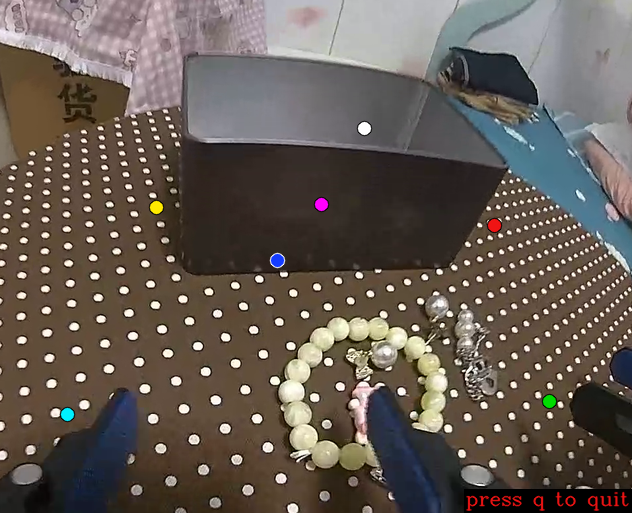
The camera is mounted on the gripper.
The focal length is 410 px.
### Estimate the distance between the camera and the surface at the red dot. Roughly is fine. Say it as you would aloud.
two hundred sixty-four millimetres

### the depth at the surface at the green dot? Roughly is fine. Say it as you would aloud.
one hundred seventy-four millimetres

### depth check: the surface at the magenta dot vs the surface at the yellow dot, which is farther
the surface at the yellow dot

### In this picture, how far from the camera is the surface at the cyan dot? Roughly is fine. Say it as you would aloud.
one hundred eighteen millimetres

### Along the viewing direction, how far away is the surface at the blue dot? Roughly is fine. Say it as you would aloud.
one hundred eighty-two millimetres

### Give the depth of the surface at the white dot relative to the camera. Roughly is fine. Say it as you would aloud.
two hundred forty-eight millimetres

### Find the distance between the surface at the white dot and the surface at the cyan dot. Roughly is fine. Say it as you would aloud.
two hundred twenty-three millimetres

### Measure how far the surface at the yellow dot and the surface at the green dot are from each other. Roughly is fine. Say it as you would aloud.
two hundred twenty-seven millimetres

